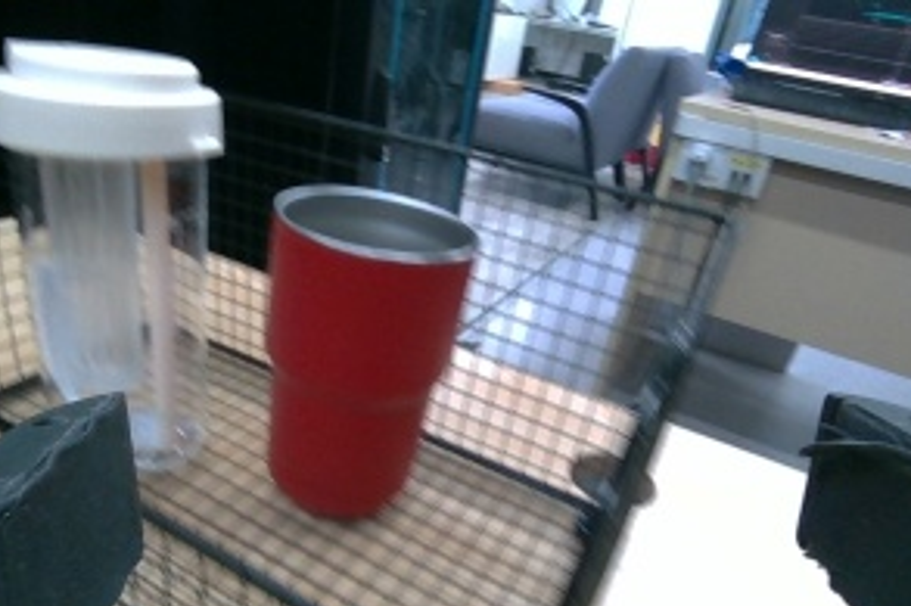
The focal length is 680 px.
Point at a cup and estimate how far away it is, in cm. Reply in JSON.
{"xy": [365, 365], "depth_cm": 26.3}
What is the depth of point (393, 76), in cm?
152.1
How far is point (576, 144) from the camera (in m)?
3.255
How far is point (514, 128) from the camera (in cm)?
335.0
